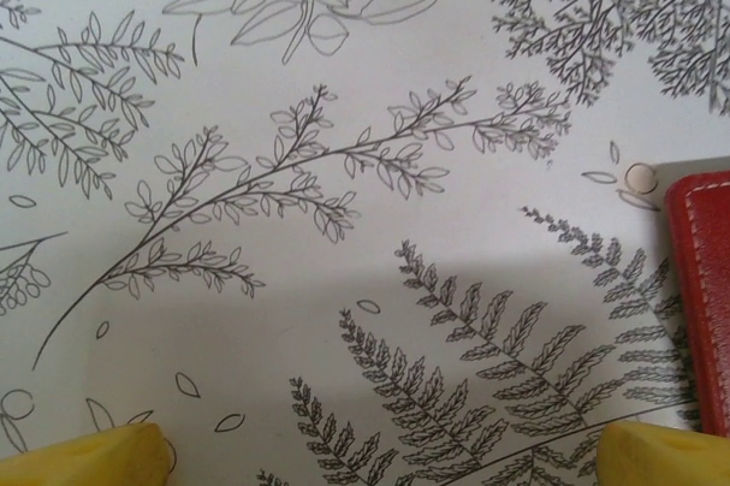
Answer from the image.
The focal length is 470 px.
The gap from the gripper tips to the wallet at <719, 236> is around 7.9 cm.
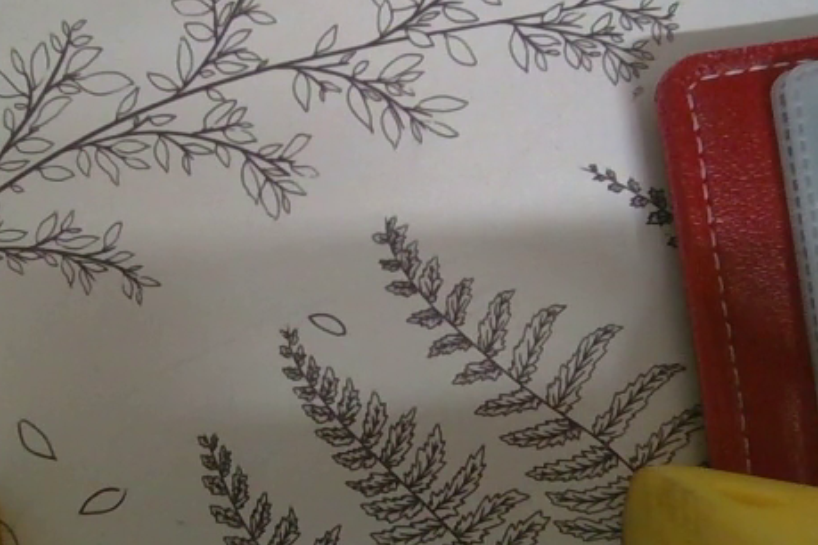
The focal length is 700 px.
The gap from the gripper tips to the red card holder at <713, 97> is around 7.0 cm.
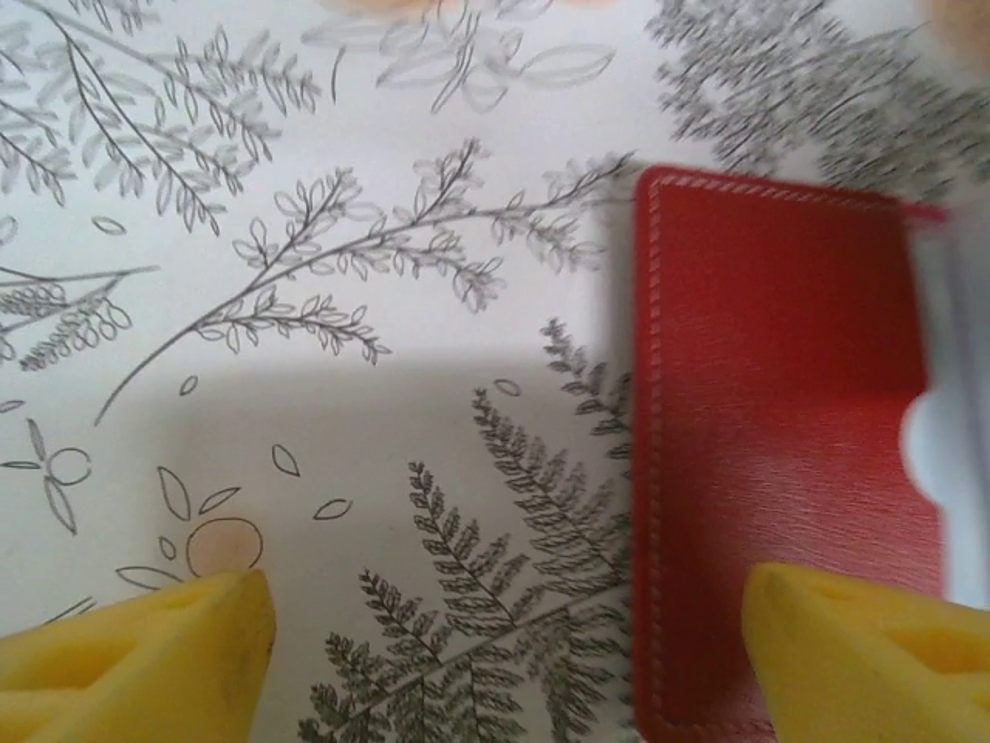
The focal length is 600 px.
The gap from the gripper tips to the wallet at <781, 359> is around 6.8 cm.
